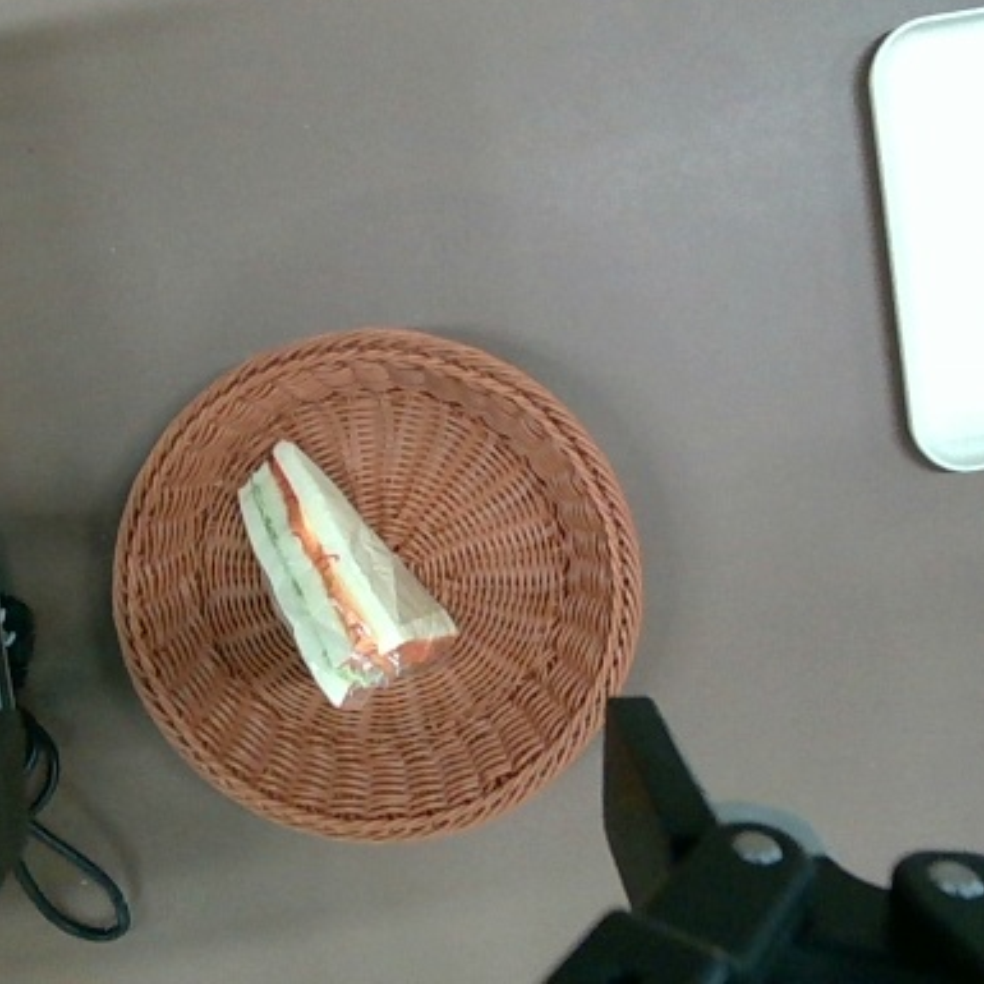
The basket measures 11.4 inches across.
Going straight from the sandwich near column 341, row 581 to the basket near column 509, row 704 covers 6.3 inches.
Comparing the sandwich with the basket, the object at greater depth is the basket.
